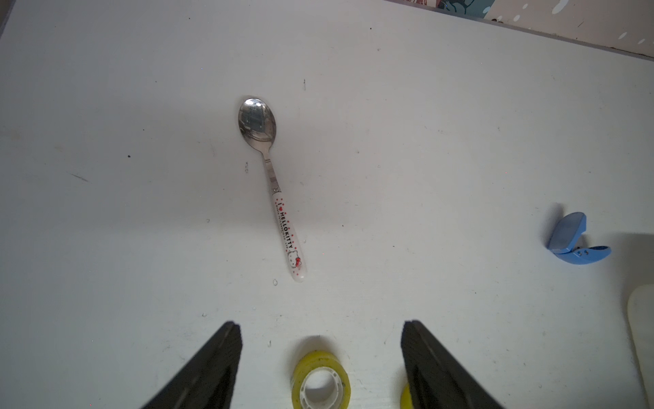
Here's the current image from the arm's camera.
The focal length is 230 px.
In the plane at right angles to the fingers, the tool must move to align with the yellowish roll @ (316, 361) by 1 cm to the left and 11 cm down.
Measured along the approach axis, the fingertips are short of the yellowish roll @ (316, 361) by 5 cm.
